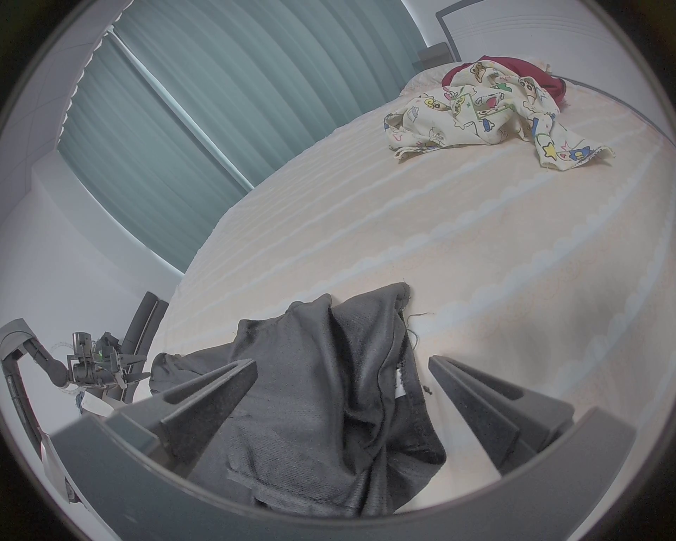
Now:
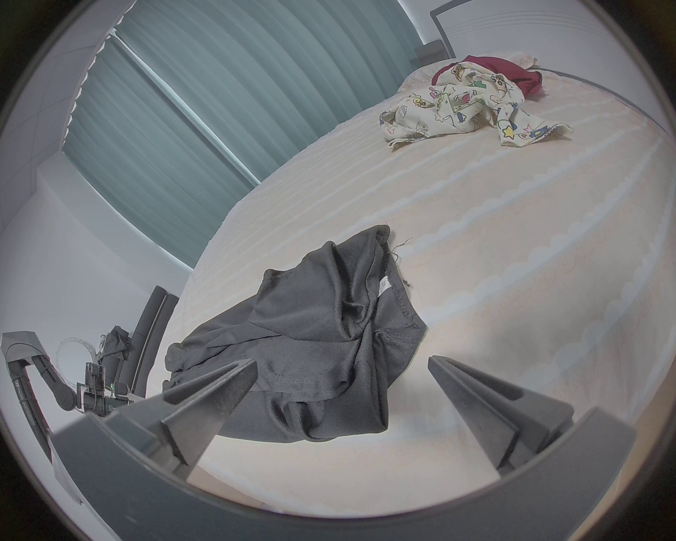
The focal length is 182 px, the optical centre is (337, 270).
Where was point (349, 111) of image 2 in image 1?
[348, 116]
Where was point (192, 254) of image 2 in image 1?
[184, 260]
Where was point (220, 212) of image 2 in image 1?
[213, 217]
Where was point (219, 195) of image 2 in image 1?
[212, 200]
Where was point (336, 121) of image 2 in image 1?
[335, 125]
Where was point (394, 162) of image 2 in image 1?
[402, 178]
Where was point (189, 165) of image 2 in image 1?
[181, 168]
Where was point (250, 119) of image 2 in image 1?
[245, 122]
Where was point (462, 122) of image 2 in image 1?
[488, 130]
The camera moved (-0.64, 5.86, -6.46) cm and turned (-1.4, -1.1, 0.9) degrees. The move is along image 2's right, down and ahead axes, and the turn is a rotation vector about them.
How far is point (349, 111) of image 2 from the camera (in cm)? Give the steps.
Match in image 1: (348, 116)
Lens distortion: too large to triangulate
Depth by eye ≈ 113.5 cm
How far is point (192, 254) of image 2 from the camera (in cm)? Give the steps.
Match in image 1: (184, 260)
Lens distortion: too large to triangulate
Depth by eye ≈ 198.5 cm
